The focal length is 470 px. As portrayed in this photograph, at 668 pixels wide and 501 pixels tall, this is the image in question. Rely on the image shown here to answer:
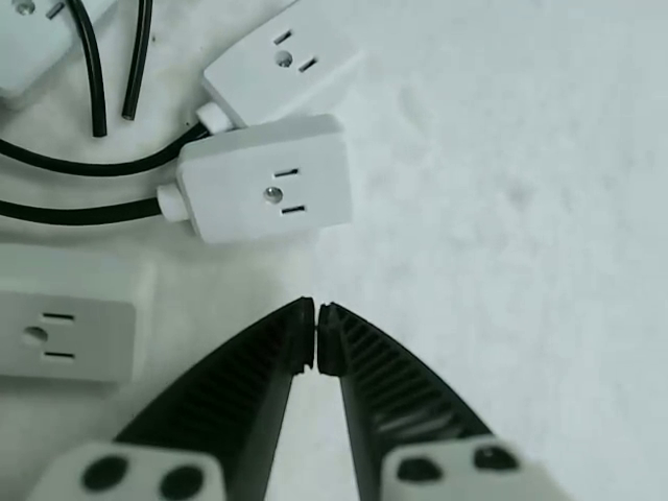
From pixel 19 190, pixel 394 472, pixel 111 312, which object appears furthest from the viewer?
pixel 19 190

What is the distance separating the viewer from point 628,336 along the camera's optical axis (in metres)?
0.173

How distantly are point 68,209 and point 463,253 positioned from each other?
12.5cm

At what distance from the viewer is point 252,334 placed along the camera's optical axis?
4.49 inches

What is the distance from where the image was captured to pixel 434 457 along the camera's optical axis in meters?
0.074

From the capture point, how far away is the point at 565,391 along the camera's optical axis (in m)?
0.163

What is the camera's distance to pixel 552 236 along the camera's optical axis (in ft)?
0.574

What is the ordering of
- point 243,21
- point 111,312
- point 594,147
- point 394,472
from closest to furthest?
point 394,472
point 111,312
point 243,21
point 594,147

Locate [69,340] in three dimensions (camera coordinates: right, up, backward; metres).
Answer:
(-0.068, -0.022, -0.117)

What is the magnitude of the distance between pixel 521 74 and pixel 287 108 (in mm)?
103

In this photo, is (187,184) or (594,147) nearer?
(187,184)

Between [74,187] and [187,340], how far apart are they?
5.8 cm

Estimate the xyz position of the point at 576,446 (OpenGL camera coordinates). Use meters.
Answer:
(0.079, -0.066, -0.160)

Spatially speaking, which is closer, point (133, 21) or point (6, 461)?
point (6, 461)

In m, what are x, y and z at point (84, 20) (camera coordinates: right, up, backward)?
(-0.075, 0.066, -0.135)

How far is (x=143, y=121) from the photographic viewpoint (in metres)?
0.152

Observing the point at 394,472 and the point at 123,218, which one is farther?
the point at 123,218

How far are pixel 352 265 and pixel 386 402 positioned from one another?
7.0 cm

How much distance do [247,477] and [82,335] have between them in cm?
6.2

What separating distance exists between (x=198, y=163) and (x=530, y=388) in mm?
129

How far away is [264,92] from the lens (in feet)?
0.456

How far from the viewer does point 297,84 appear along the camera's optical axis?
141 millimetres

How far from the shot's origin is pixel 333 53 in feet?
0.480
